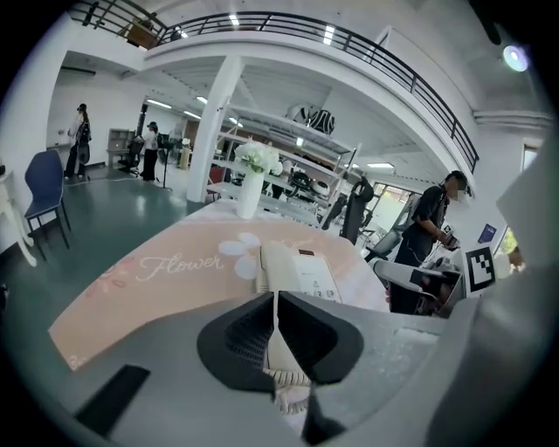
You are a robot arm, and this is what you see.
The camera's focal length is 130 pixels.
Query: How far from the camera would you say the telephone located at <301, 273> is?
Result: 9.0 in
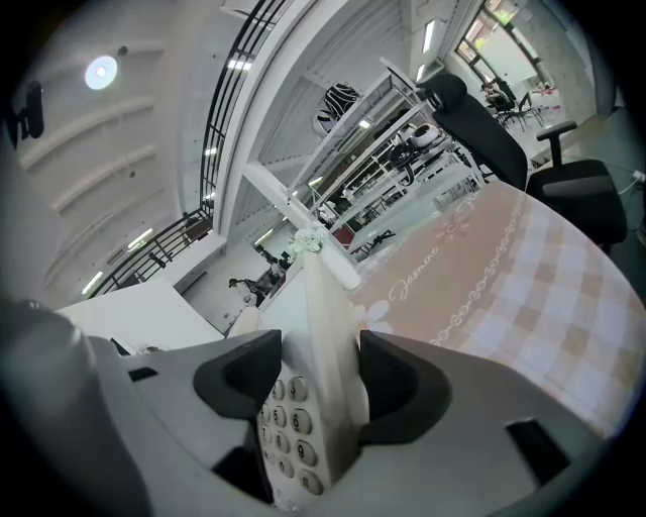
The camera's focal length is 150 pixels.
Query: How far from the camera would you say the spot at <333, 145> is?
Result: 67.3 in
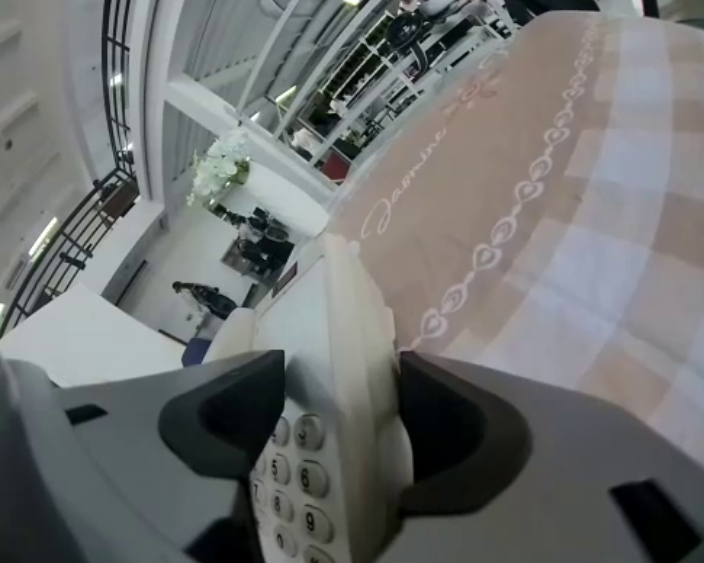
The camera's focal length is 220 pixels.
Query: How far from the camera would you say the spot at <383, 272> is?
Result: 7.5 in
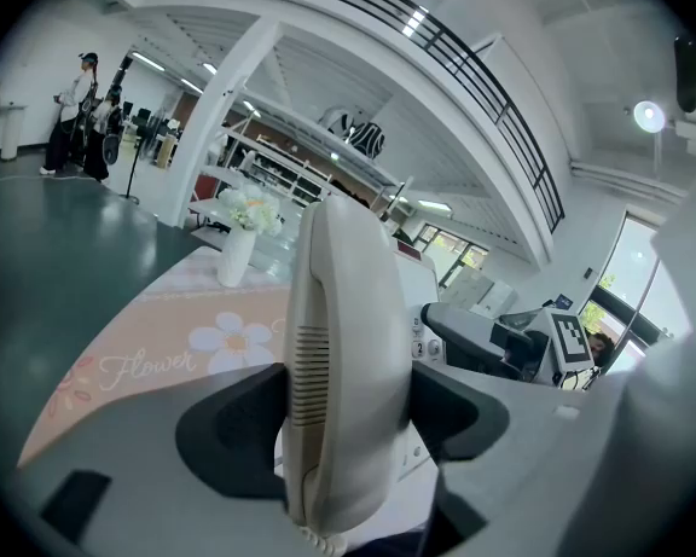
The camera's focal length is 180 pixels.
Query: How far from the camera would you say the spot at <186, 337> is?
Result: 10.4 in
